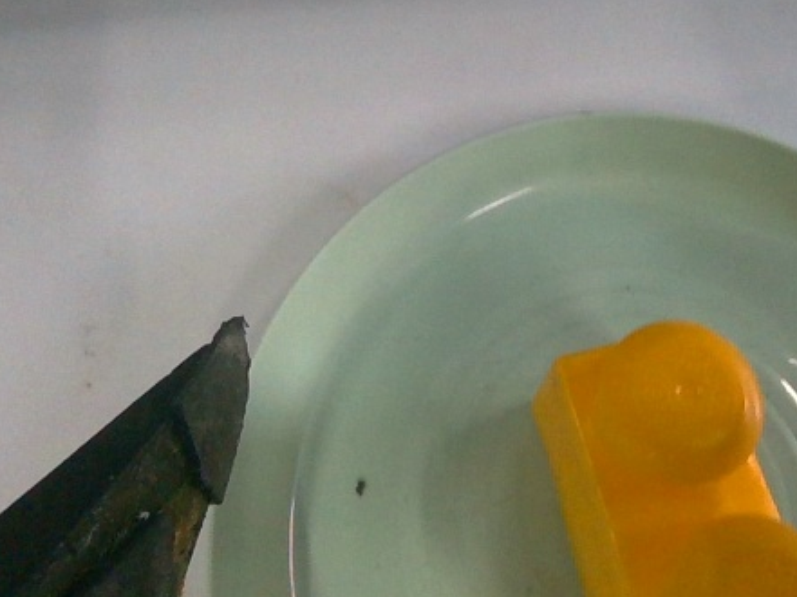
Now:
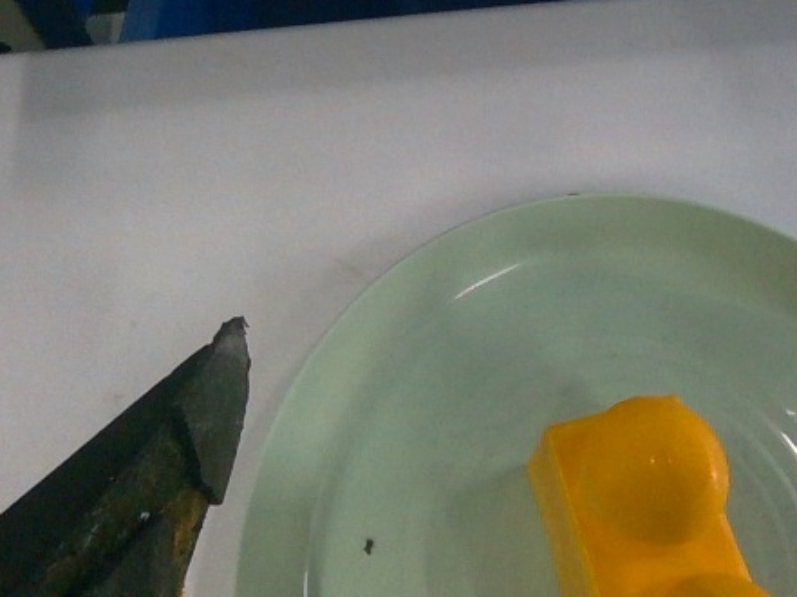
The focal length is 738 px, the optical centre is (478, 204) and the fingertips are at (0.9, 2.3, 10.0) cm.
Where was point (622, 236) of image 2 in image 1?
[635, 160]
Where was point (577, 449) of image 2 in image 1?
[590, 382]
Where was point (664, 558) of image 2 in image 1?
[686, 498]
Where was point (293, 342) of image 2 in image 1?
[279, 271]
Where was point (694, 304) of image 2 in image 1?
[712, 234]
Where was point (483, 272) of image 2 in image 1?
[485, 198]
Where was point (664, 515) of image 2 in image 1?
[688, 452]
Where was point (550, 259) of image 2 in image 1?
[557, 185]
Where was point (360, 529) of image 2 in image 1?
[352, 469]
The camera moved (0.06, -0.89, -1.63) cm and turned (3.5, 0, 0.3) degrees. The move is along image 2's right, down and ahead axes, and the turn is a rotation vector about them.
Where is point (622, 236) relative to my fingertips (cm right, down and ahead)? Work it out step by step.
Same point in image 1: (635, 160)
Lens distortion: small
Without the rotation = (635, 160) rotated by (-3.5, 0, -0.3) degrees = (635, 204)
Shift in y = 204 - 236 = -32 px
Pixels from centre = 204 - 204 = 0 px
Depth = (focal length * move down - pixels from centre * move ahead) / shift = (738 * (-0.89) - 0 * (-1.63)) / (-32) = (-656.82 - 0) / (-32) = -656.82 / (-32) = 20.5 cm
Right of the camera = (x - centre x) * depth / focal length = (622 - 478) * 20.5 / 738 = 4.0 cm
Down from the camera = (y - centre y) * depth / focal length = (236 - 204) * 20.5 / 738 = 0.9 cm
Offset = (right, down, depth) - fingertips = (4.0, 0.9, 20.5) - (0.9, 2.3, 10.0) = (3.1, -1.4, 10.5) cm
Between the fingers? no
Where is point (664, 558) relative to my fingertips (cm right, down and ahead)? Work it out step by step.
Same point in image 1: (686, 498)
Lens distortion: small
Without the rotation = (686, 498) rotated by (-3.5, 0, -0.3) degrees = (693, 550)
Shift in x = 693 - 664 = 29 px
Pixels from centre = 693 - 478 = 215 px
Depth = (focal length * move right - pixels from centre * move ahead) / shift = (738 * 0.06 - 215 * (-1.63)) / 29 = (44.28 - (-350.45)) / 29 = 394.73 / 29 = 13.6 cm
Right of the camera = (x - centre x) * depth / focal length = (664 - 478) * 13.6 / 738 = 3.4 cm
Down from the camera = (y - centre y) * depth / focal length = (558 - 204) * 13.6 / 738 = 6.5 cm
Offset = (right, down, depth) - fingertips = (3.4, 6.5, 13.6) - (0.9, 2.3, 10.0) = (2.5, 4.2, 3.6) cm
Between the fingers? no
